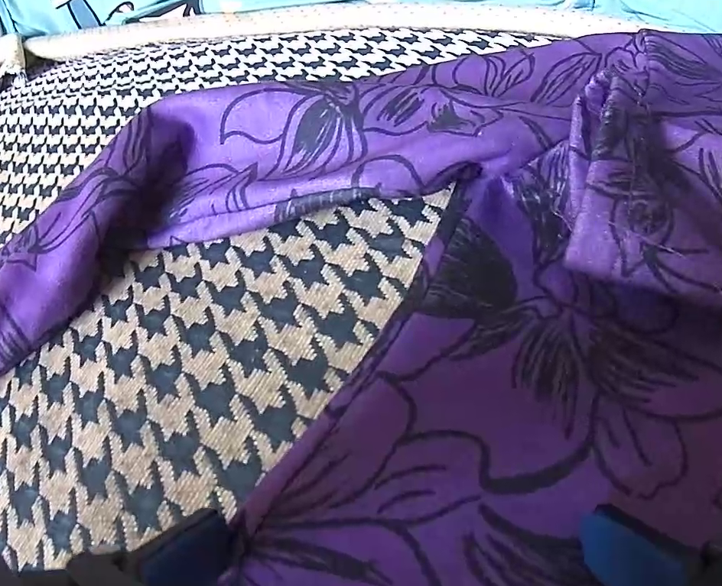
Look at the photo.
Prompt: Tell me the distance from the viewpoint to the point at column 15, row 561. Measure in inches. Round it. Number only.
Response: 6

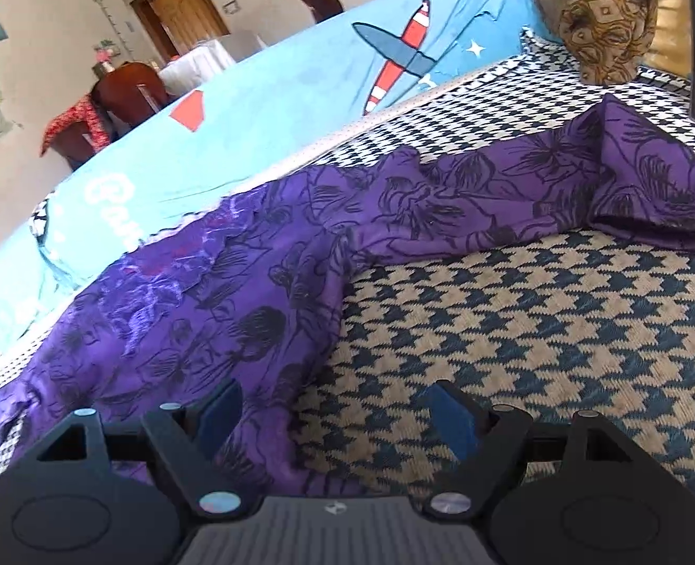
Prompt: Tell me the distance from the viewpoint to the point at column 425, row 363. Measure in inches. Round it. Number only.
Response: 8

